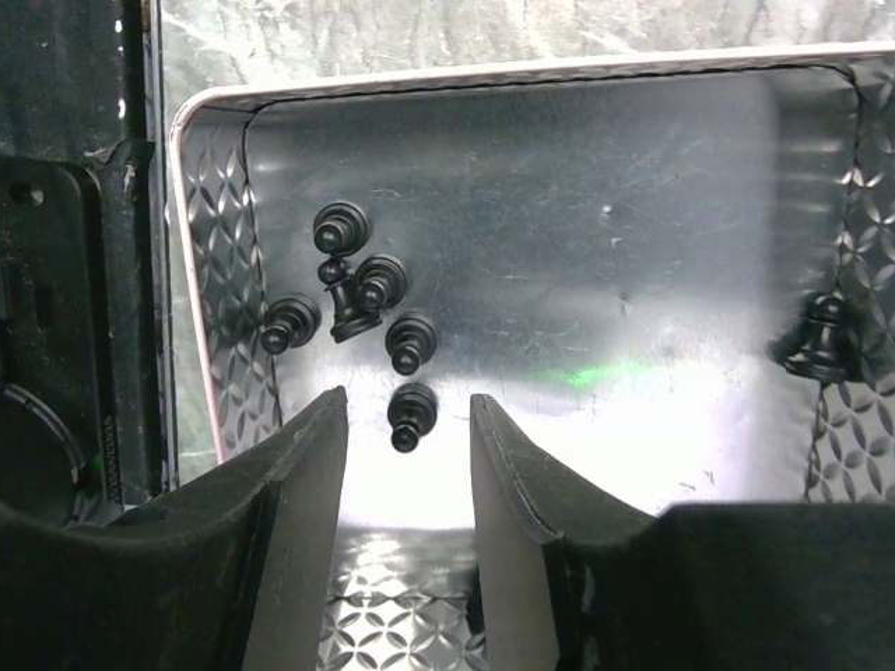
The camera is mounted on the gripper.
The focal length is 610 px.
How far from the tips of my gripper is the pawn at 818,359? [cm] 11.8 cm
